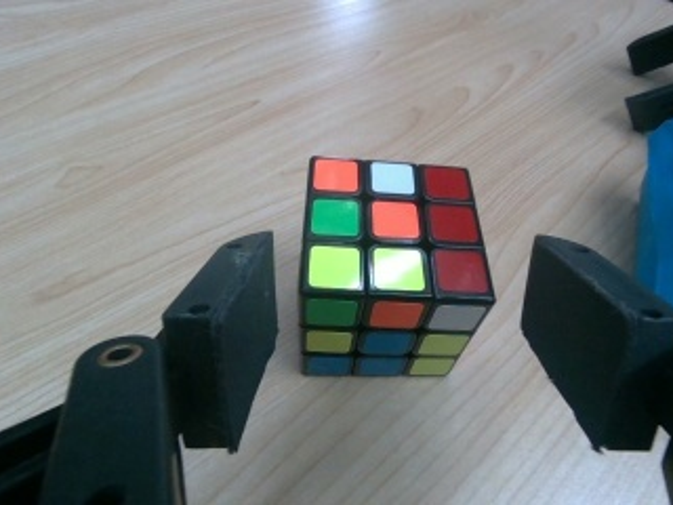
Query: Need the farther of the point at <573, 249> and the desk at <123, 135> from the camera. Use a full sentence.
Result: Seen from the camera, of the point at <573, 249> and the desk at <123, 135> the further one is the desk at <123, 135>.
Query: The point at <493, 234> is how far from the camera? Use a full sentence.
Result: The distance between the lens and the point at <493, 234> is 8.4 inches.
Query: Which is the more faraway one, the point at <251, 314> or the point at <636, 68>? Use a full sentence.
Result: As for the point at <251, 314> and the point at <636, 68>, the farther away is the point at <636, 68>.
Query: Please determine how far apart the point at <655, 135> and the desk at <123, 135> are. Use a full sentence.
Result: The point at <655, 135> and the desk at <123, 135> are 10.4 inches apart.
